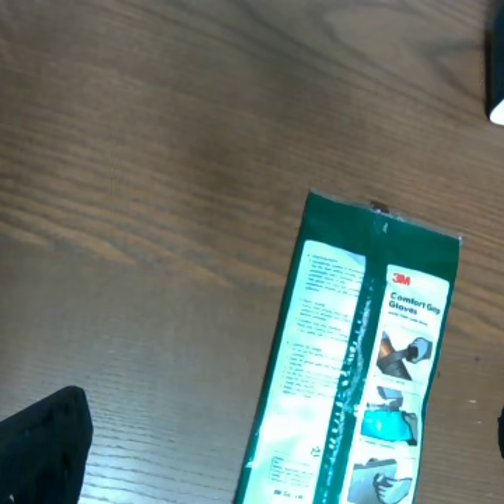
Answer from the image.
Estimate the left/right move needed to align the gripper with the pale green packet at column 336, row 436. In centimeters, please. right: 3.4cm
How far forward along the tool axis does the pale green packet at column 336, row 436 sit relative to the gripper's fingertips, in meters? 0.175m
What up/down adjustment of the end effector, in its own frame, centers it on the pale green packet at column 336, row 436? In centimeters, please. down: 20.1cm
